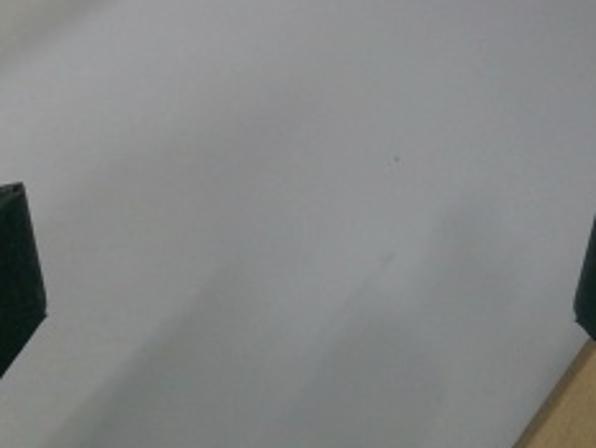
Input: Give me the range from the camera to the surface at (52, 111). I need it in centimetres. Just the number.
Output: 15.7
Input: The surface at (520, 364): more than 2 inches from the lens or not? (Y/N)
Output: Y.
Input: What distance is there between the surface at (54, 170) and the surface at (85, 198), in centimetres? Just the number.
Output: 1.3
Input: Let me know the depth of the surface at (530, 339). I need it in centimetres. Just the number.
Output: 12.6
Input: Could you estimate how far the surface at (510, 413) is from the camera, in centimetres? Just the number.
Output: 11.9
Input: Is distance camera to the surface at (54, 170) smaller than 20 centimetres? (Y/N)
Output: Y.
